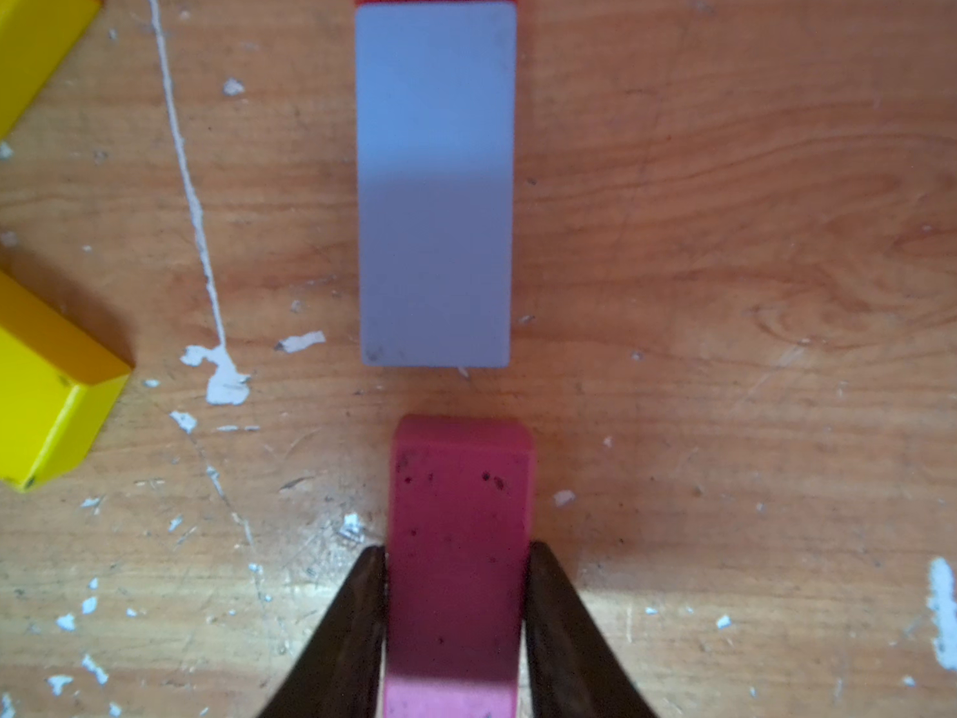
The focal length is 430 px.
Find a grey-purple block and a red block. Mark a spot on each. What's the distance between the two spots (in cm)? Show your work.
Grey-purple block: pixel (433, 52), depth ~ 7.8 cm
Red block: pixel (463, 464), depth ~ 8.6 cm
Difference across the image ~ 7.2 cm
Depth difference = 8.6 - 7.8 = 0.8 cm
Distance = sqrt(difference across the image**2 + depth difference**2) = sqrt(7.2**2 + 0.8**2) = 7.2 cm
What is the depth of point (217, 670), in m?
0.11
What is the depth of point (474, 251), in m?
0.08
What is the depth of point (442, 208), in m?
0.08
